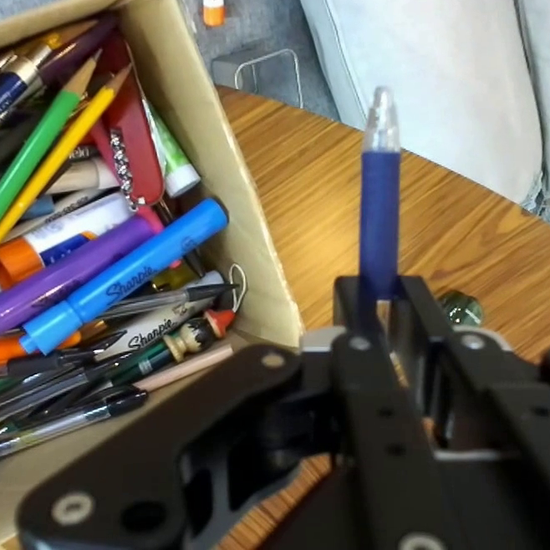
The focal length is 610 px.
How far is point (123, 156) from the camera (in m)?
0.31
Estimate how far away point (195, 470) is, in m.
0.10
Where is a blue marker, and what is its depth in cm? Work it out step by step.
Location: (201, 222)
Edge pixels: (23, 348), (221, 205)
Apparent size = √((221 − 23)² + (348 − 205)²) = 244 px
Physical size ≈ 12.1 cm
Distance = focal length × physical size ÷ apparent size = 610 × 12.1 ÷ 244 = 30.2 cm
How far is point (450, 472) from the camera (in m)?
0.09
